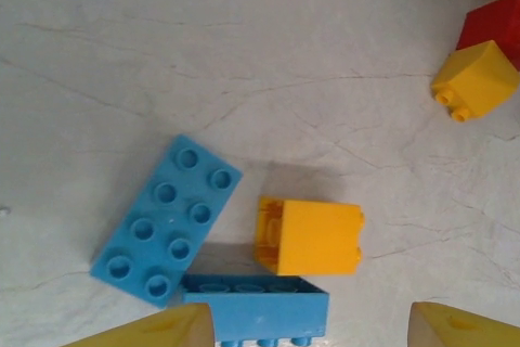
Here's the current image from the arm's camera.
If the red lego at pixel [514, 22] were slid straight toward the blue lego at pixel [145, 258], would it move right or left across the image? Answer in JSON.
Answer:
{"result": "left"}
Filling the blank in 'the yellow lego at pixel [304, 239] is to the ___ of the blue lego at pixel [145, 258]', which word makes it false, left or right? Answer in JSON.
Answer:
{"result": "left"}
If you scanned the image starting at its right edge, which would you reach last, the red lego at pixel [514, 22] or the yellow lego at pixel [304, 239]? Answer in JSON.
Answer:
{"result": "the yellow lego"}
